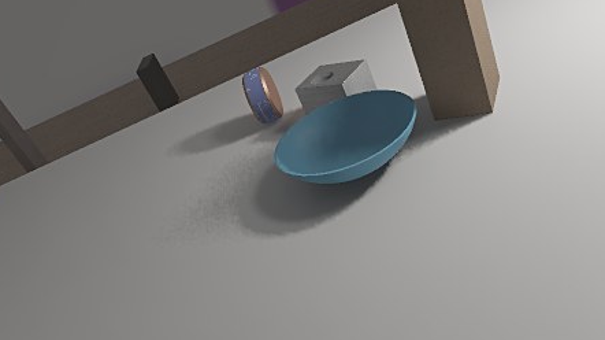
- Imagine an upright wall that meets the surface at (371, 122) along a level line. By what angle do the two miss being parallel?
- 55 degrees.
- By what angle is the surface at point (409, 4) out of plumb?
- 0 degrees.
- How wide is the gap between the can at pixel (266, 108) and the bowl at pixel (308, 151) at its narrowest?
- 11 centimeters.
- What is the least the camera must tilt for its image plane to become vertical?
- 29 degrees.
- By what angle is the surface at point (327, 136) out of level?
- 37 degrees.
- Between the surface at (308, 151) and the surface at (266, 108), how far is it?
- 15 centimeters.
